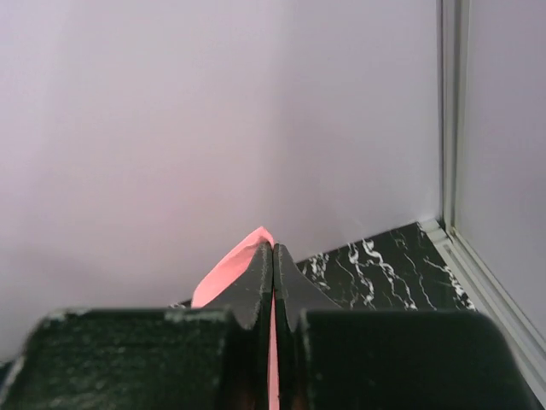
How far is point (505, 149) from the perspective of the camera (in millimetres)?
460

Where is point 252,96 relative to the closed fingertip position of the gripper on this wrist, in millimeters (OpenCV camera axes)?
(-34, -186, 348)

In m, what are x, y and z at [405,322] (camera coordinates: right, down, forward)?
(0.013, 0.011, 0.033)

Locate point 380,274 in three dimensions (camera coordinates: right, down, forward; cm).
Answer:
(21.1, 13.3, 67.5)

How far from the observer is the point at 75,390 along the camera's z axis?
0.030m

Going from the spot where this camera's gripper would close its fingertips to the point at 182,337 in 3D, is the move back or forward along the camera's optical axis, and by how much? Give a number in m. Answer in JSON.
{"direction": "back", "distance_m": 0.117}

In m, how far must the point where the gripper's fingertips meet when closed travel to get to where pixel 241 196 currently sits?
0.476

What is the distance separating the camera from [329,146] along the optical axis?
0.575m

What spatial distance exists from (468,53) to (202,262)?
1.972ft

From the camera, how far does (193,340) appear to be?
0.032 m

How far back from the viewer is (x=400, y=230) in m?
0.732

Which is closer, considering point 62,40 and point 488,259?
point 62,40

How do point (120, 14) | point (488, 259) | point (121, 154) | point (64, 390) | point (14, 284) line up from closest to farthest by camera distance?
point (64, 390) → point (120, 14) → point (121, 154) → point (488, 259) → point (14, 284)

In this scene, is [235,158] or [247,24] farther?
[235,158]

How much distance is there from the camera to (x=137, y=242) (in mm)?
653

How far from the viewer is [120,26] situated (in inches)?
16.29

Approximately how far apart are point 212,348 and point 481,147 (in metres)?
0.591

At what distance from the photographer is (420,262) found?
663mm

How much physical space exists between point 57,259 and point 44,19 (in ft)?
1.443

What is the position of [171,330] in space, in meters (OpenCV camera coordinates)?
(-0.010, 0.012, 0.033)

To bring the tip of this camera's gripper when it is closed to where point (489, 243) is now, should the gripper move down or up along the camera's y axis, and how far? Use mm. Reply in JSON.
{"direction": "down", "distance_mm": 43}

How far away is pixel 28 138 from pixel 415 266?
2.294ft

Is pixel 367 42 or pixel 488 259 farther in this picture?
pixel 488 259

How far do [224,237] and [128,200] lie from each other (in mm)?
198

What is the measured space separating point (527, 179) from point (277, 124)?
35.8 cm

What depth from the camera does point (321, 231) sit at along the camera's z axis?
2.346 feet

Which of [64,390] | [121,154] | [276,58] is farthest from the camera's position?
[121,154]
